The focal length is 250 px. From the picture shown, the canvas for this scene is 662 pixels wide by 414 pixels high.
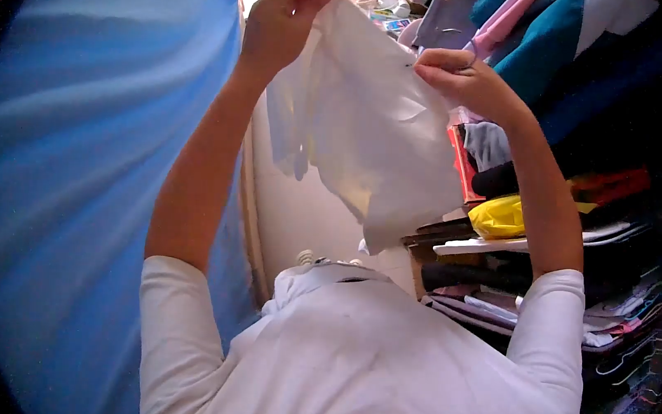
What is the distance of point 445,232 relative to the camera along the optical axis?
1.045 m

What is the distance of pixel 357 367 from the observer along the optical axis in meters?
0.184

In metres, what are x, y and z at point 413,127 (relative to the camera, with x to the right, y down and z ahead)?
(0.100, -0.097, 0.288)

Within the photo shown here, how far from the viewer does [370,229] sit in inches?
25.63

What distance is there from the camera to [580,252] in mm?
184

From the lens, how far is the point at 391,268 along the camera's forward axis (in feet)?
3.991

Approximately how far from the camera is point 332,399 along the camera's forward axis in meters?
0.151

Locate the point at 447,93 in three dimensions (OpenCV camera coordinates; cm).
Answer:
(11.9, -11.9, 22.5)

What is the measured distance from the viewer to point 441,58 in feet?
0.663

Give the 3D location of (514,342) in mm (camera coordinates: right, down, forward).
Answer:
(202, 155, 198)

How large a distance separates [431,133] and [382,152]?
0.105 metres

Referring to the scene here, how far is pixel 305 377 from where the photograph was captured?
0.171m

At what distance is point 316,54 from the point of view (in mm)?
264
